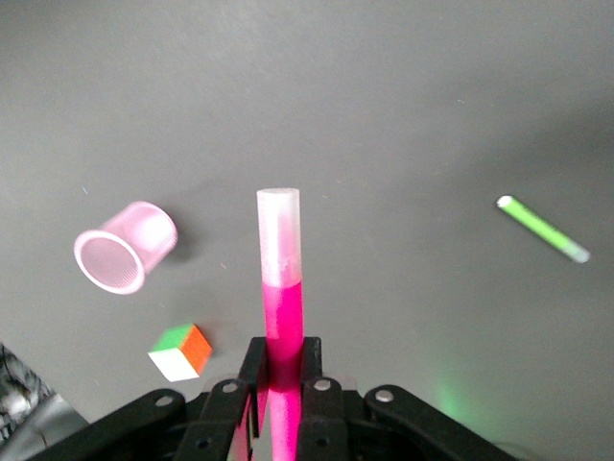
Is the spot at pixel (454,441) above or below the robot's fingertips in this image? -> The spot at pixel (454,441) appears below the robot's fingertips in the image.
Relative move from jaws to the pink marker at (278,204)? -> 0.1 centimeters to the left, 7.6 centimeters up and 2.1 centimeters back in the gripper frame.
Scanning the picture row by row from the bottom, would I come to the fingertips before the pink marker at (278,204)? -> Yes.
